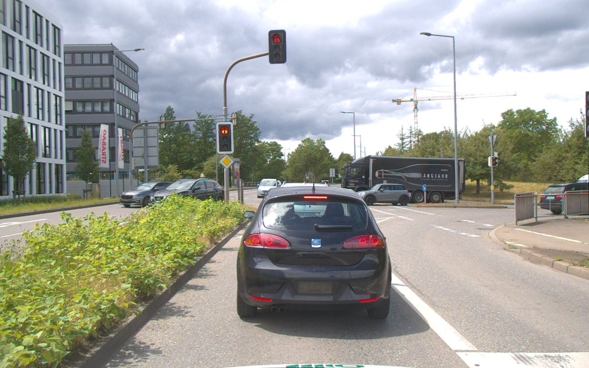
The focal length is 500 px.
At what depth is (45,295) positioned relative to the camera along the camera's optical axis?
4853mm

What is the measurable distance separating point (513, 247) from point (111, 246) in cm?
892

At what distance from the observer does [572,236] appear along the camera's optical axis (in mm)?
13896

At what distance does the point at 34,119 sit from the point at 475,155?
138ft

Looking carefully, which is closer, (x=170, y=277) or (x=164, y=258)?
(x=170, y=277)

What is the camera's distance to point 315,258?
198 inches

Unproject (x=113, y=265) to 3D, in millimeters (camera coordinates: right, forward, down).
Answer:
(-2315, 6189, 1010)

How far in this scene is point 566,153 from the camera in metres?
48.8

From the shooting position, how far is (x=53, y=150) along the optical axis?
169 feet

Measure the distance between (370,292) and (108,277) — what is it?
3.11 metres

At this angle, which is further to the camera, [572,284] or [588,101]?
[588,101]

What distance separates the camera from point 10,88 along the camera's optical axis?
142ft

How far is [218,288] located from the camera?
7.26 m

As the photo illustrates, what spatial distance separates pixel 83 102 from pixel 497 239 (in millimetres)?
70640

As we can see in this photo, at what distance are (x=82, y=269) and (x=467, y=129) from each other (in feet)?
176

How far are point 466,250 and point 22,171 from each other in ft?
108

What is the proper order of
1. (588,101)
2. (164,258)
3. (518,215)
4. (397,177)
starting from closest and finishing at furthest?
1. (164,258)
2. (588,101)
3. (518,215)
4. (397,177)

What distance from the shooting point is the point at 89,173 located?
46430 millimetres

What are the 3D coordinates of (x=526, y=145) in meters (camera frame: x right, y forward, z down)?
(28.83, 62.96, -4.29)

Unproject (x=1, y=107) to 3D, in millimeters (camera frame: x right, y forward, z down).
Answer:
(-25509, 42407, -5969)

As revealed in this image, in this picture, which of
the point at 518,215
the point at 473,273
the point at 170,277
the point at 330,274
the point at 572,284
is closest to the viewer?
the point at 330,274

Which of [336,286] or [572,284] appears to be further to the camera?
[572,284]

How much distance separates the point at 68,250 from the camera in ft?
23.1
